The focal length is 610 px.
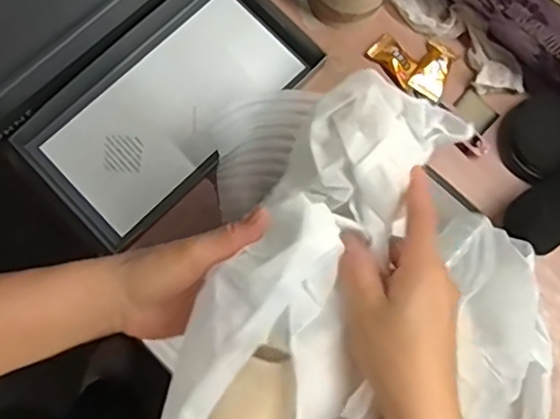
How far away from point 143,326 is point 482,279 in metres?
0.323

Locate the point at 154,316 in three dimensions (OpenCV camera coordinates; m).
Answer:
(-0.086, 0.071, 0.421)

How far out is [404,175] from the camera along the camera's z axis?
1.331 ft

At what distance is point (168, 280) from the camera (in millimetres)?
402

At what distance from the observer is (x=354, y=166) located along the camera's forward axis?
393 millimetres

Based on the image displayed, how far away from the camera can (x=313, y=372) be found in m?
0.364

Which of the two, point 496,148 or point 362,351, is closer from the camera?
point 362,351

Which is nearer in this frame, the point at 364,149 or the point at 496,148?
the point at 364,149

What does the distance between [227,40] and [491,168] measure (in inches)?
12.74

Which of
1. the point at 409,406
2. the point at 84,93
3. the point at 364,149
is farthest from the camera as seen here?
the point at 84,93

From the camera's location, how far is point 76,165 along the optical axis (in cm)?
65.9

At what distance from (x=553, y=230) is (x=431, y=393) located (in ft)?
1.207

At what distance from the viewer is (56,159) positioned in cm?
65.2

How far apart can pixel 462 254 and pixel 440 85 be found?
0.205m

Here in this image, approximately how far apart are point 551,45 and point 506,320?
0.932ft

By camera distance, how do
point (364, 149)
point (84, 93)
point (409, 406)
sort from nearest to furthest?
point (409, 406) → point (364, 149) → point (84, 93)

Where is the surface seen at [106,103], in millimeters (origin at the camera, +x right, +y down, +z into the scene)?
(-189, -116, 652)

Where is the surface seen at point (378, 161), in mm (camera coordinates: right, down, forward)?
(63, -31, 394)

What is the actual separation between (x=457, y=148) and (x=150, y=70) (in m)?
0.349

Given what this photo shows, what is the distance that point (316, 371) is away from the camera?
1.200ft

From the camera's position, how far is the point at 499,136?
673mm

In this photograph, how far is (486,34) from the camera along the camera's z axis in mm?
682

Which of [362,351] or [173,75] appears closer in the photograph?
[362,351]
